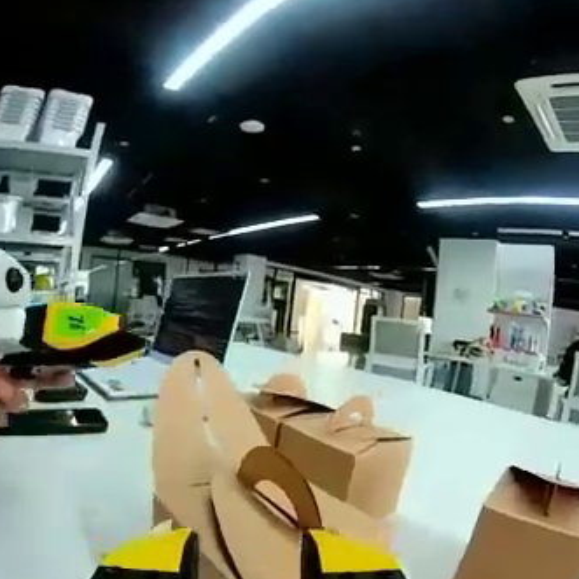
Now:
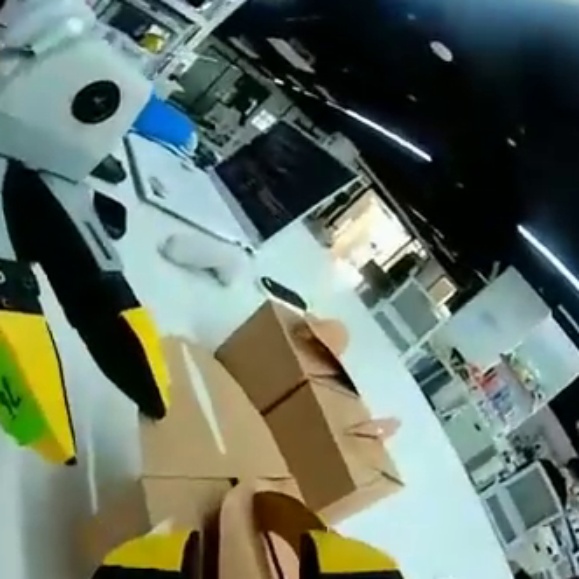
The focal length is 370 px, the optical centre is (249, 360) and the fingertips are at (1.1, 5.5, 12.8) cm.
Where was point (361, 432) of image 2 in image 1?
[343, 427]
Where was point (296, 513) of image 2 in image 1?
[286, 469]
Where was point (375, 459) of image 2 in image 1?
[364, 434]
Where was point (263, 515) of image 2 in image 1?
[251, 470]
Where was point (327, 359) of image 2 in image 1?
[293, 402]
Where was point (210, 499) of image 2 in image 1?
[213, 493]
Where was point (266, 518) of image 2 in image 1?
[255, 472]
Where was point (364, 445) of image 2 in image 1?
[352, 432]
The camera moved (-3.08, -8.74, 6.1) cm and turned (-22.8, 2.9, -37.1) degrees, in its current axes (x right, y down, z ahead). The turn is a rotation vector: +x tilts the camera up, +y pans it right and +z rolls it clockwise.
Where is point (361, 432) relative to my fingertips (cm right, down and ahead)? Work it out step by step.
Same point in image 1: (343, 427)
Lens distortion: small
With the camera's turn undone = (343, 427) rotated by (22.8, -2.9, 37.1) degrees = (311, 325)
Parallax in y = 325 - 432 = -107 px
Pixels from centre = 325 - 360 = -35 px
Depth = (focal length * move down - pixels from centre * move ahead) / parallax = (370 * (-8.74) - (-35) * 6.1) / (-107) = (-3233.8 - (-213.5)) / (-107) = -3020.3 / (-107) = 28.2 cm
Right of the camera ~ 9.0 cm
Down from the camera ~ 5.8 cm
From the fingertips = (right, down, depth) - fingertips = (9.0, 5.8, 28.2) - (1.1, 5.5, 12.8) = (7.9, 0.3, 15.4) cm
If I closed now, would that point be between the fingertips? no
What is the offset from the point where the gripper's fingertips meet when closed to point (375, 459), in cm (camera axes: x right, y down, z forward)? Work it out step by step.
Same point in image 1: (364, 434)
Lens distortion: small
With the camera's turn undone = (364, 434) rotated by (22.8, -2.9, 37.1) degrees = (322, 342)
Parallax in y = 342 - 459 = -117 px
Pixels from centre = 342 - 360 = -18 px
Depth = (focal length * move down - pixels from centre * move ahead) / parallax = (370 * (-8.74) - (-18) * 6.1) / (-117) = (-3233.8 - (-109.8)) / (-117) = -3124 / (-117) = 26.7 cm
Right of the camera ~ 9.7 cm
Down from the camera ~ 7.6 cm
From the fingertips = (right, down, depth) - fingertips = (9.7, 7.6, 26.7) - (1.1, 5.5, 12.8) = (8.6, 2.1, 13.9) cm
If I closed now, would that point be between the fingertips? no
